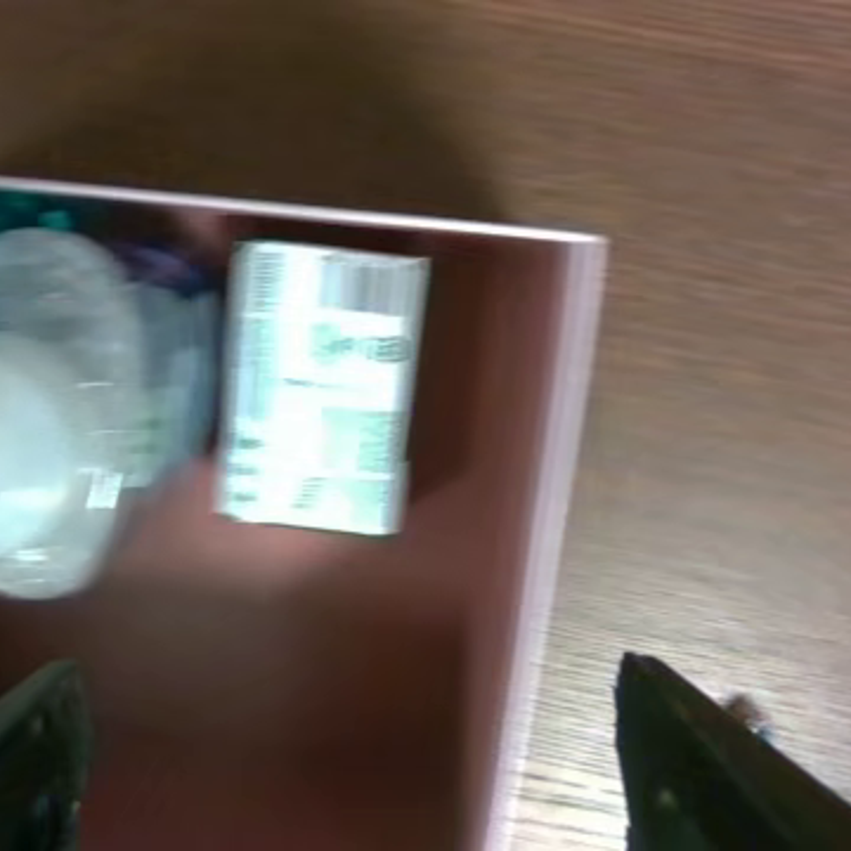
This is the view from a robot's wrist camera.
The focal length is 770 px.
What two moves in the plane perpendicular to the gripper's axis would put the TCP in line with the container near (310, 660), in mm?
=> left: 9 mm / down: 124 mm
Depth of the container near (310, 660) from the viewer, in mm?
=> 280 mm
